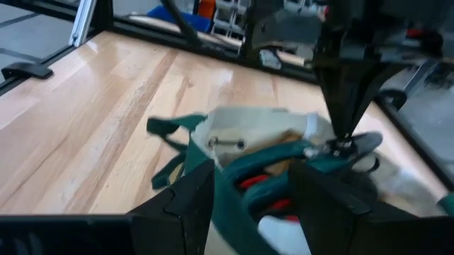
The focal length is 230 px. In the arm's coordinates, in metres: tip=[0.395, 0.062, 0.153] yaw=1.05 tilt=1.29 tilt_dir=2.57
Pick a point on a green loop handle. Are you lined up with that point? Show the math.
Green loop handle: pixel (268, 190)
Going straight down, the gripper lands: below the picture
Offset right in the picture ≈ 0.020 m
Offset up in the picture ≈ 0.013 m
Picture right, in the arm's axes = (cos(yaw), sin(yaw)) = (cos(1.05), sin(1.05)) = (0.498, 0.867)
Picture up, in the arm's axes = (-sin(yaw), cos(yaw)) = (-0.867, 0.498)
Move = offset right × picture right + offset up × picture up = 0.020 × (0.498, 0.867) + 0.013 × (-0.867, 0.498) = (-0.001, 0.024) m
Target = tip + move = (0.395, 0.062) + (-0.001, 0.024) = (0.394, 0.086) m
Distance to move = √((-0.001)² + 0.024²) = 0.024 m
Lined up (within 0.02 m)? 0.024 ≥ 0.02, so no
